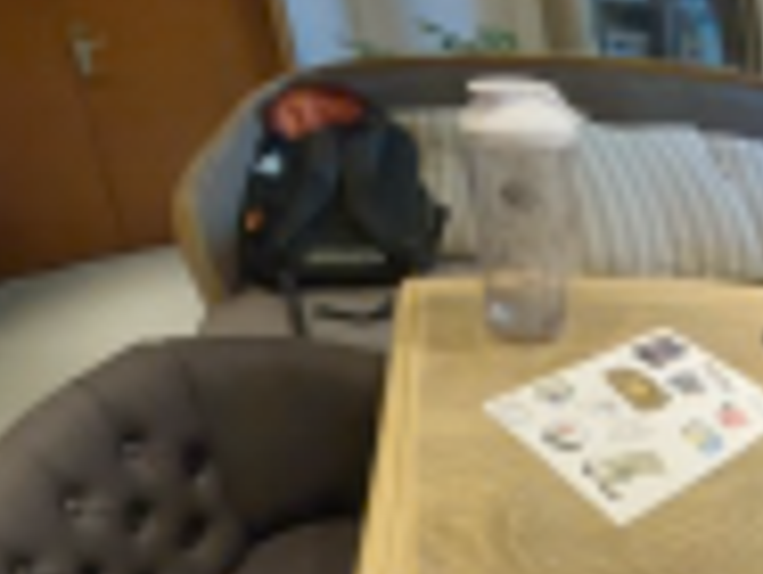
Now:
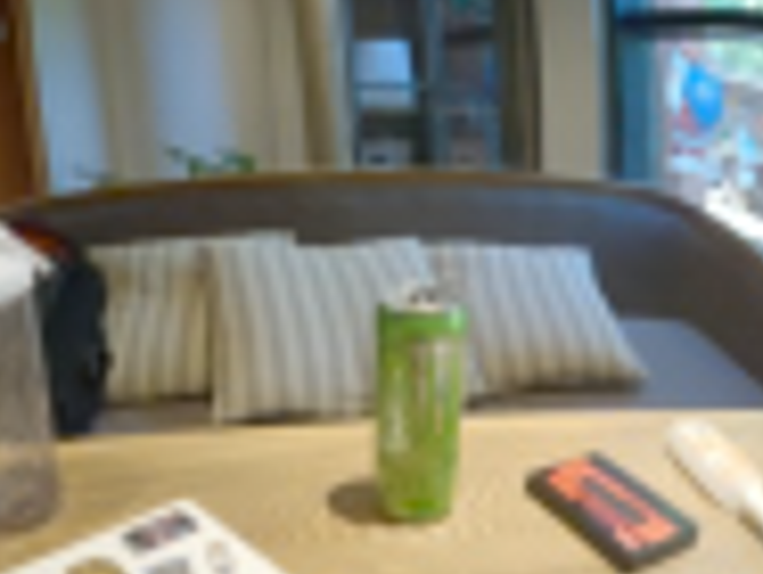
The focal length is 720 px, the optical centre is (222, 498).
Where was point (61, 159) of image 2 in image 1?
[310, 30]
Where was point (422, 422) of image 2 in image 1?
out of view
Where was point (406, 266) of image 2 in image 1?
[694, 154]
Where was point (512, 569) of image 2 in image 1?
out of view
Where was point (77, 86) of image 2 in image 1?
out of view
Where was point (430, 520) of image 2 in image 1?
out of view
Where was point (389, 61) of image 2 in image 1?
out of view
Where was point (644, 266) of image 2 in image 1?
out of view
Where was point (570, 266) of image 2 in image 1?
out of view
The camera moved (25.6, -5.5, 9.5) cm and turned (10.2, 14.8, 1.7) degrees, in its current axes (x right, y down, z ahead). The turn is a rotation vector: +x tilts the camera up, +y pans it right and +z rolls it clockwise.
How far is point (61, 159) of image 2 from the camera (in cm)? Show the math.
In image 1: (310, 30)
Lens distortion: too large to triangulate
Depth ≈ 265.6 cm
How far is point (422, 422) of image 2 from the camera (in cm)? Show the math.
In image 1: out of view, so can't triangulate
Depth ≈ 43.9 cm
